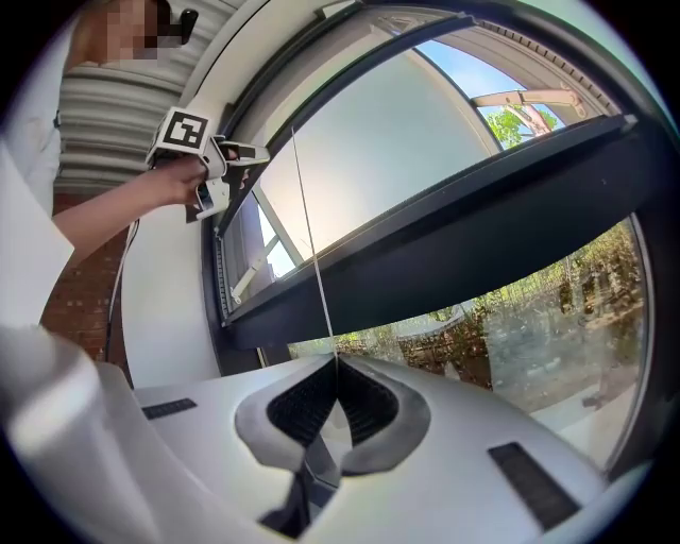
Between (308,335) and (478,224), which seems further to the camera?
(308,335)

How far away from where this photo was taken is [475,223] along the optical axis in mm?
98

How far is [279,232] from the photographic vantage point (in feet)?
2.086

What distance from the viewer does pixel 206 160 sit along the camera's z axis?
14.8cm

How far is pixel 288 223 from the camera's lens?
633mm

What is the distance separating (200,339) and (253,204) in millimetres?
562

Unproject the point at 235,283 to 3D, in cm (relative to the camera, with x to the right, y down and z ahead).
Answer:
(-32.2, 3.0, 43.9)

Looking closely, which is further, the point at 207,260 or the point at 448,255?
the point at 207,260

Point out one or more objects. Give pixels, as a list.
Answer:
- thin white cord [320, 283]

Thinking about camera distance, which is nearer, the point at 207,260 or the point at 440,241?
the point at 440,241

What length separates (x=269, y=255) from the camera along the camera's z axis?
1.942 feet

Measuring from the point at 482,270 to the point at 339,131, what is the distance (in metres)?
0.578

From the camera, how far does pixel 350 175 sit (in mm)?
472

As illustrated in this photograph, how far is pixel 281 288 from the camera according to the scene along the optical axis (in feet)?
0.684

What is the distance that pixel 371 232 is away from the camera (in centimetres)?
13.5

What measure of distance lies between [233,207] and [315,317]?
1.146 feet

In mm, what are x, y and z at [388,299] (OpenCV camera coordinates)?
(44, 24, 144)

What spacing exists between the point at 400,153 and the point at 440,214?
0.429 metres
